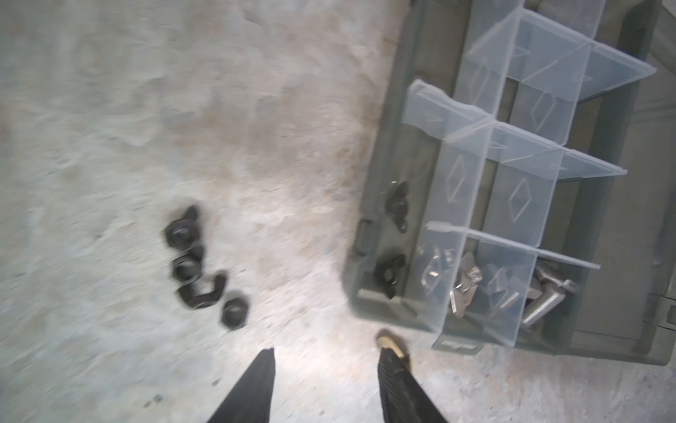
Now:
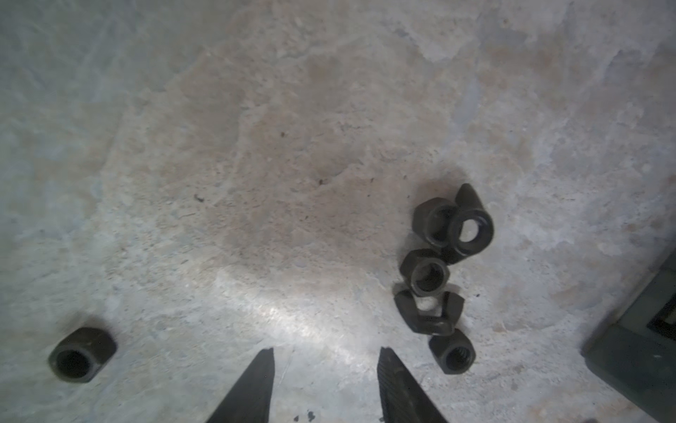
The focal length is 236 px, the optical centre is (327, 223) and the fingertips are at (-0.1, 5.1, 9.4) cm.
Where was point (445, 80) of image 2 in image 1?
[153, 152]
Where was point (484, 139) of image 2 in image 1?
[196, 175]
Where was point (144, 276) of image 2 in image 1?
out of view
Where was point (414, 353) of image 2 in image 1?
[215, 326]
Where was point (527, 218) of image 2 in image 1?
[251, 210]
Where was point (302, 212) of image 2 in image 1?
[93, 259]
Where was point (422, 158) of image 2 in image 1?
[160, 199]
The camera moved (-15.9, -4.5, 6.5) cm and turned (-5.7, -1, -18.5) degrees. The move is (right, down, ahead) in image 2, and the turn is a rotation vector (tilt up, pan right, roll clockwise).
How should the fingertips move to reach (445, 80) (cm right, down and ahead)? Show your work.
Same point in image 1: (153, 152)
Lens distortion: small
Without the rotation = (153, 152) rotated by (5.7, 1, 18.5) degrees = (187, 73)
Disparity in x = 187 - 445 = -258 px
Pixels from centre = 187 - 327 = -140 px
Depth = (focal length * move right - pixels from centre * move ahead) / disparity = (236 * (-15.9) - (-140) * 6.5) / (-258) = (-3752.4 - (-910)) / (-258) = -2842.4 / (-258) = 11.0 cm
Right of the camera ~ 5.5 cm
Down from the camera ~ -6.3 cm
Offset = (right, down, depth) - fingertips = (5.5, -6.3, 11.0) - (-0.1, 5.1, 9.4) = (5.6, -11.4, 1.6) cm
Is that point where the fingertips would close? no
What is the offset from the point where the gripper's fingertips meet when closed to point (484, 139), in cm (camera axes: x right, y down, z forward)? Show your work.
Same point in image 1: (196, 175)
Lens distortion: small
Without the rotation = (196, 175) rotated by (5.7, 1, 18.5) degrees = (223, 111)
Disparity in x = 223 - 484 = -261 px
Pixels from centre = 223 - 327 = -104 px
Depth = (focal length * move right - pixels from centre * move ahead) / disparity = (236 * (-15.9) - (-104) * 6.5) / (-261) = (-3752.4 - (-676)) / (-261) = -3076.4 / (-261) = 11.8 cm
Right of the camera ~ 7.9 cm
Down from the camera ~ -4.0 cm
Offset = (right, down, depth) - fingertips = (7.9, -4.0, 11.8) - (-0.1, 5.1, 9.4) = (8.0, -9.1, 2.4) cm
Is that point where the fingertips would close? no
